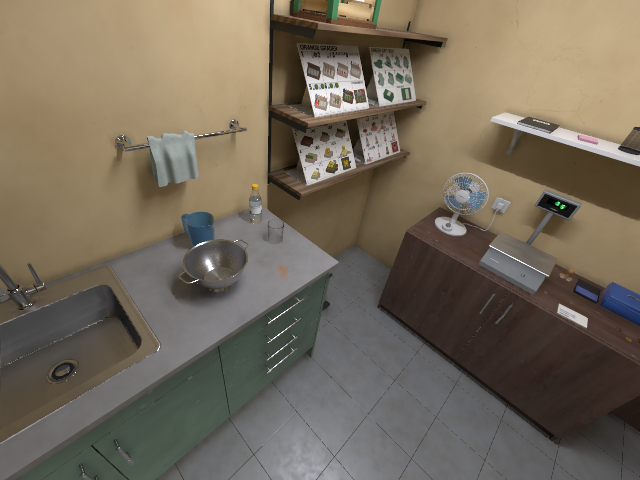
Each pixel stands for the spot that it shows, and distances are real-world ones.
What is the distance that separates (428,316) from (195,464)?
5.236 feet

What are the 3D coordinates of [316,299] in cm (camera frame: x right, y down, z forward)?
(-1.8, 31.3, 152.1)

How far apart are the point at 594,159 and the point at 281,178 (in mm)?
1628

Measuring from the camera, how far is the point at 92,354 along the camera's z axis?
1.073 m

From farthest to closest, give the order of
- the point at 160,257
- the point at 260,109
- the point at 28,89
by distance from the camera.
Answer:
1. the point at 260,109
2. the point at 160,257
3. the point at 28,89

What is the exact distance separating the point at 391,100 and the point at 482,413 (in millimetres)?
2005

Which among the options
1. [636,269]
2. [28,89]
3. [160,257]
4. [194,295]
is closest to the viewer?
[28,89]

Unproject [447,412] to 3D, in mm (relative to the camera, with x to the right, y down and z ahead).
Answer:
(789, 1068, 1791)

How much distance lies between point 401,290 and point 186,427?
59.19 inches

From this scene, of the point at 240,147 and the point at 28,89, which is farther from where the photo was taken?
the point at 240,147

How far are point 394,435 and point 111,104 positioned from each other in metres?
2.045

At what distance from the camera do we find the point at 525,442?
1713 mm

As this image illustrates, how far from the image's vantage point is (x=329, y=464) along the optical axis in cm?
151.1

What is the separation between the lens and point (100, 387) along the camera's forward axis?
2.746 feet

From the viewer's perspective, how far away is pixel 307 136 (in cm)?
151.8

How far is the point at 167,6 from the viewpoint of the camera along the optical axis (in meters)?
0.931

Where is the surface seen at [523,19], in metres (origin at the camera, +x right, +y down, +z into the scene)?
(1.040, -1.127, 1.479)

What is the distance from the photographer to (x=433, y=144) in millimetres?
2033

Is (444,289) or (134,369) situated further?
(444,289)

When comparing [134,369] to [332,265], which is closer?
[134,369]

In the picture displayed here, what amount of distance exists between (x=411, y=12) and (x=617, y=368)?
2.201 m

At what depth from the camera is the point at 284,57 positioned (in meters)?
1.321

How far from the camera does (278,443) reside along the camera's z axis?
5.101ft
